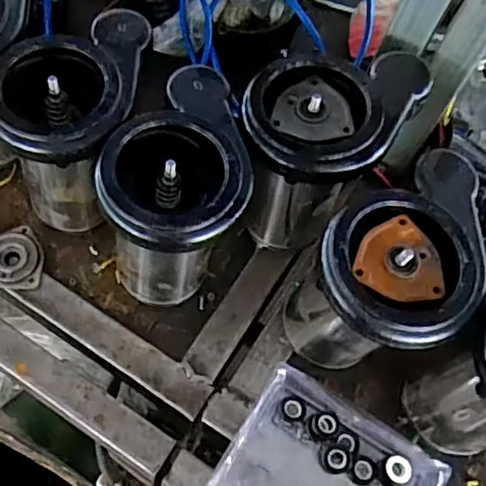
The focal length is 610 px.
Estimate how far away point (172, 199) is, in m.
0.510
